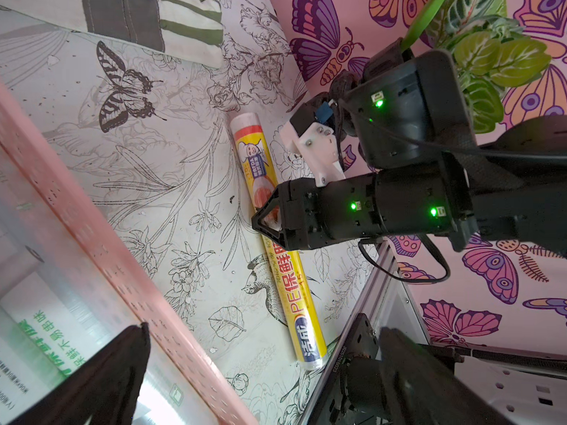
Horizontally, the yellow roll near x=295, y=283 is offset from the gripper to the right.
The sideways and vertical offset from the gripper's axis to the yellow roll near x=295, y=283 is 3.6 cm to the right and 12.9 cm down.
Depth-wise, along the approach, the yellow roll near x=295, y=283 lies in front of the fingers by 16.2 cm.
